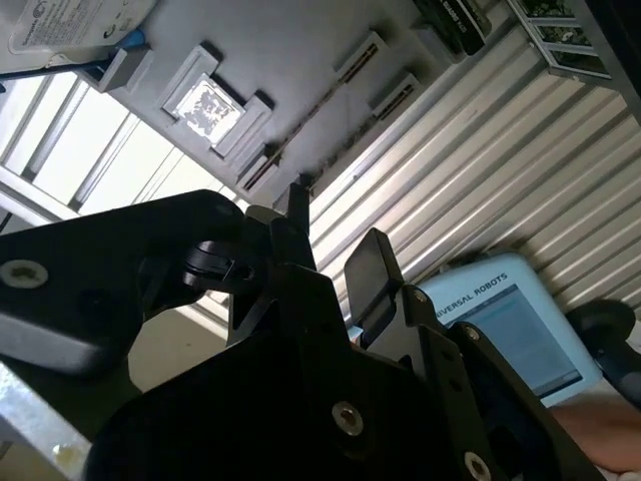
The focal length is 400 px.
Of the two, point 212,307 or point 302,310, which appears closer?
point 302,310

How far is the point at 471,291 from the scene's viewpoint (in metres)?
0.345

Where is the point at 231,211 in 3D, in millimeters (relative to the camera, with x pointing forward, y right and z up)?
(106, -23, 7)

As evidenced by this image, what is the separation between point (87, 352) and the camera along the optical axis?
6.3 centimetres

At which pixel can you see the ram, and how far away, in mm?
[315, 111], 289 mm

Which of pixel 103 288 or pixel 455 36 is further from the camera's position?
pixel 455 36

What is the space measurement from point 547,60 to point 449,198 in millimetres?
120

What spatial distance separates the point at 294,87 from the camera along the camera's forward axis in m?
0.281

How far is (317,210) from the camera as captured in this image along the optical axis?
0.340 metres

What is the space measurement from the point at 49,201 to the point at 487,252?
37.7 centimetres

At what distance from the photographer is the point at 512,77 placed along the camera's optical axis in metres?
0.289

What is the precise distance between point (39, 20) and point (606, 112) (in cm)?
36.7

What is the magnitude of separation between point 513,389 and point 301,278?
0.057 meters

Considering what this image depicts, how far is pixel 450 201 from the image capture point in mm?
338

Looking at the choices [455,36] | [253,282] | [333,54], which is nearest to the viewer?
[253,282]

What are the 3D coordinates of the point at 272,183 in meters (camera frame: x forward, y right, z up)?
(0.315, -0.037, 0.045)

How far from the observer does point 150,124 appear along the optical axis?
294 mm

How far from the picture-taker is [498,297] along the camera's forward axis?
0.350 meters
